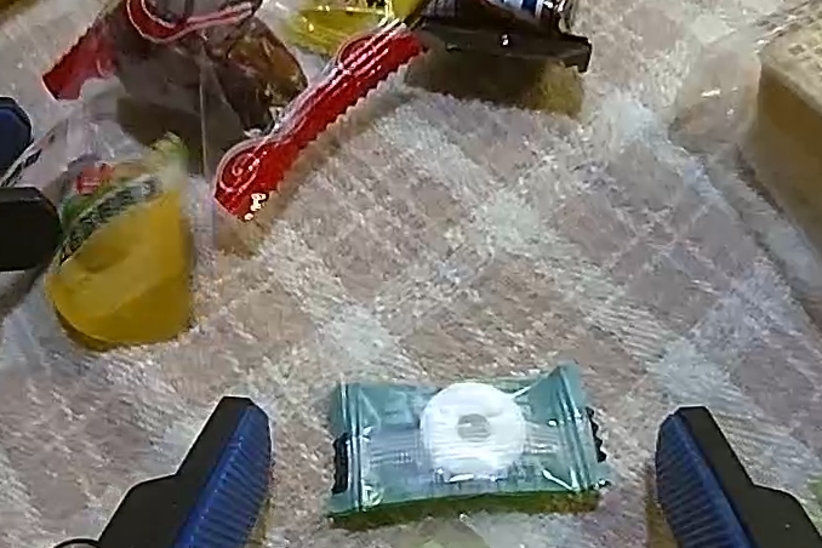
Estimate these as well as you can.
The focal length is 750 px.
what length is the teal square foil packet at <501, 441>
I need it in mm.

45mm

